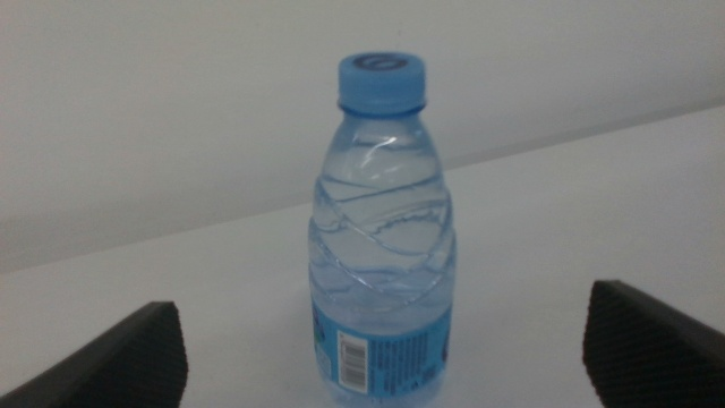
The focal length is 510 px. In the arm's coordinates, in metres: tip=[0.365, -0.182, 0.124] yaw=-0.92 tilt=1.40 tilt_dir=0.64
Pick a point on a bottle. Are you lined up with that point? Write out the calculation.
Bottle: pixel (381, 222)
Spot straight below the gripper: below the image
Gap right in the image ≈ 0.004 m
Gap up in the image ≈ 0.081 m
Image right, in the arm's axes = (cos(yaw), sin(yaw)) = (cos(-0.92), sin(-0.92)) = (0.606, -0.796)
Image up, in the arm's axes = (-sin(yaw), cos(yaw)) = (0.796, 0.606)
Move = gap right * image right + gap up * image up = 0.004 * (0.606, -0.796) + 0.081 * (0.796, 0.606) = (0.067, 0.046) m
Target = tip + move = (0.365, -0.182) + (0.067, 0.046) = (0.432, -0.136) m
Distance to move = sqrt(0.067^2 + 0.046^2) = 0.081 m
Lined up (within 0.02 m)? 0.081 >= 0.02, so no
